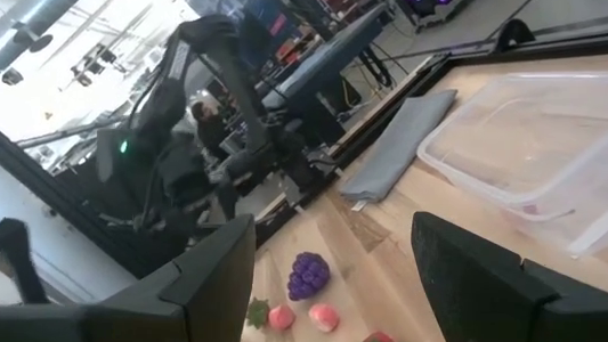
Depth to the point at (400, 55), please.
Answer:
The depth is 456.1 cm.
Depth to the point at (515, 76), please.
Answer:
The depth is 36.9 cm.
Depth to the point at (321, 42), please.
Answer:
The depth is 155.2 cm.
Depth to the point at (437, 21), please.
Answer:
The depth is 456.2 cm.
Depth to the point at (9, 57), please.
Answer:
The depth is 318.2 cm.
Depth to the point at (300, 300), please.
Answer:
The depth is 50.3 cm.
